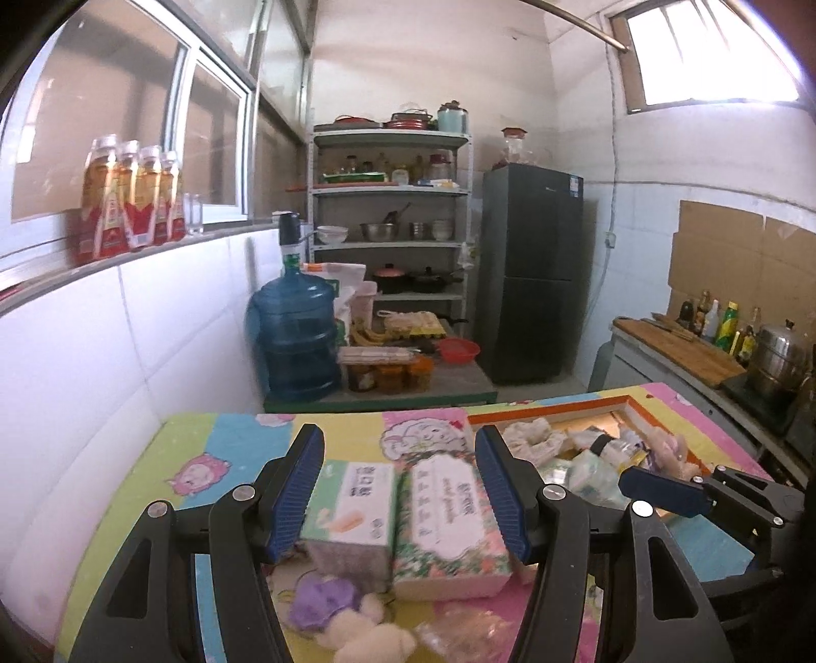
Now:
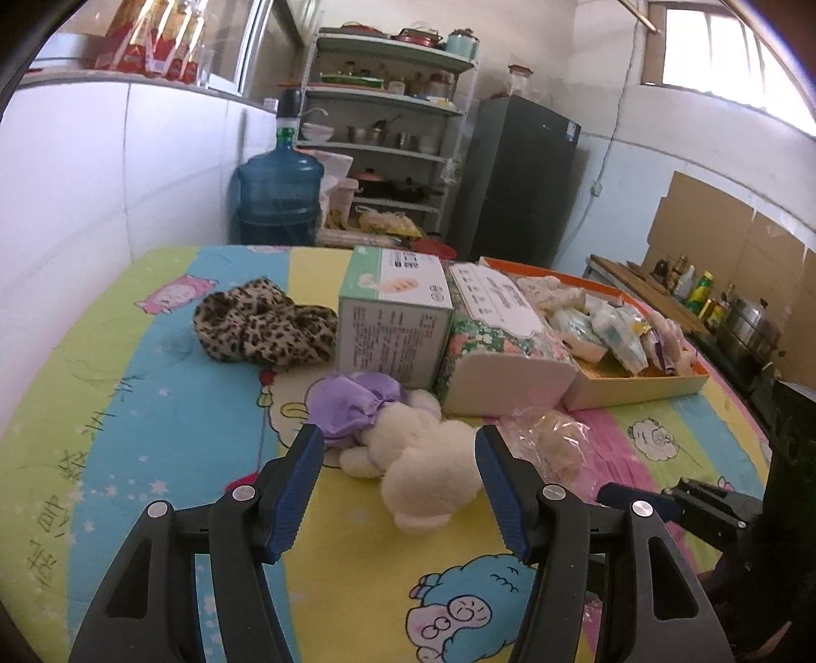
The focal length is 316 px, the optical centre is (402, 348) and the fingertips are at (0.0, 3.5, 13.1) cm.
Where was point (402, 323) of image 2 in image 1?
[351, 552]
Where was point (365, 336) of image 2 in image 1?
[328, 557]
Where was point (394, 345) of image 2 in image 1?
[351, 561]
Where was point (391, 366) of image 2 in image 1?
[355, 570]
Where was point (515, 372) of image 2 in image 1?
[443, 585]
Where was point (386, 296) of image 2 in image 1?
[335, 536]
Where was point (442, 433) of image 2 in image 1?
[373, 635]
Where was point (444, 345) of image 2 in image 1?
[390, 562]
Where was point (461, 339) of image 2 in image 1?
[398, 564]
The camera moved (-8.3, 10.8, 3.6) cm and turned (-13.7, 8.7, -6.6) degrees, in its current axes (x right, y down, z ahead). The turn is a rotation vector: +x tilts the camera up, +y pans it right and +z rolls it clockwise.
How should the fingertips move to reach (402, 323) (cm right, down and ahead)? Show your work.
Same point in image 1: (351, 552)
Lens distortion: too large to triangulate
Estimated depth: about 18.0 cm
Right of the camera = (x - centre x) * depth / focal length = (402 - 402) * 18.0 / 316 = 0.0 cm
Down from the camera = (y - centre y) * depth / focal length = (323 - 348) * 18.0 / 316 = -1.4 cm
From the fingertips = (right, down, depth) - fingertips = (0.0, -1.4, 18.0) - (0.0, 3.5, 13.1) = (0.0, -4.9, 4.9) cm
Between the fingers? no
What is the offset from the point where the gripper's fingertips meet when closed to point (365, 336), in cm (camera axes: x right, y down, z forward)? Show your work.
Same point in image 1: (328, 557)
Lens distortion: too large to triangulate
Estimated depth: about 18.6 cm
Right of the camera = (x - centre x) * depth / focal length = (365 - 402) * 18.6 / 316 = -2.2 cm
Down from the camera = (y - centre y) * depth / focal length = (336 - 348) * 18.6 / 316 = -0.7 cm
From the fingertips = (right, down, depth) - fingertips = (-2.2, -0.7, 18.6) - (0.0, 3.5, 13.1) = (-2.2, -4.2, 5.5) cm
Between the fingers? no
